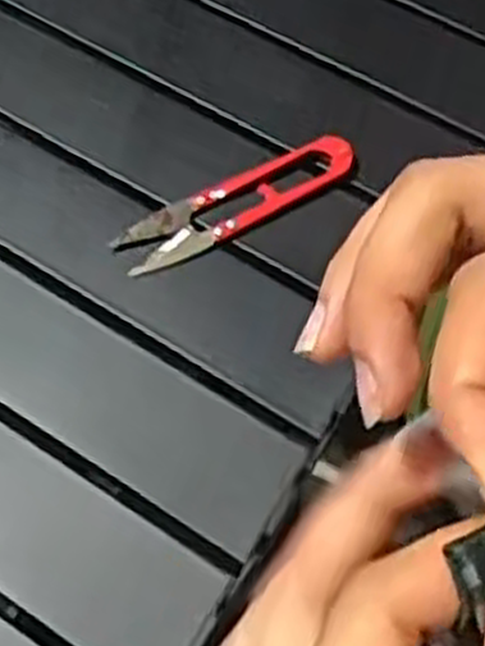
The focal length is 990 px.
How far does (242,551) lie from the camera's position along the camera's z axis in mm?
410

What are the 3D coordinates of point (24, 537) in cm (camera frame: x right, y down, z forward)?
(-8.6, 8.4, 41.4)

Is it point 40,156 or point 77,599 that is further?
point 40,156

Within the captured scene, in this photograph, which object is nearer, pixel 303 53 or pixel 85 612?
pixel 85 612

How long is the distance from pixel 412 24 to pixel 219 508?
270 mm

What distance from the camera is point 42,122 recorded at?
491 millimetres

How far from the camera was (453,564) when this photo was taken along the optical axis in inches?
6.95

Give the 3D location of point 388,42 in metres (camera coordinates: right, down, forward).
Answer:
(0.077, -0.147, 0.505)

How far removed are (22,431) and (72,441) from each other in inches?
0.86

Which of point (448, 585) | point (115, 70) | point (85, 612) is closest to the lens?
point (448, 585)

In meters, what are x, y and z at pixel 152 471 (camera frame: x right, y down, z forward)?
(-0.037, 0.060, 0.424)

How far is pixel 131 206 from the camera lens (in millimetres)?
470

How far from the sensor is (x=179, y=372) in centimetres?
43.9

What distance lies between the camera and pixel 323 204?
0.469m

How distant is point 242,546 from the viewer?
411 mm

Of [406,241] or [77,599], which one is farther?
[77,599]

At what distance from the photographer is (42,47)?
51.1 centimetres

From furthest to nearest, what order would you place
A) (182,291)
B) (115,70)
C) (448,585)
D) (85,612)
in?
(115,70)
(182,291)
(85,612)
(448,585)

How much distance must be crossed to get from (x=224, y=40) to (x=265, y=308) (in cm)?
15.5

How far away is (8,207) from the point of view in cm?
47.1

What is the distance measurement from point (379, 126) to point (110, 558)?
9.29 inches

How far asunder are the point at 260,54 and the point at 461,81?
106mm
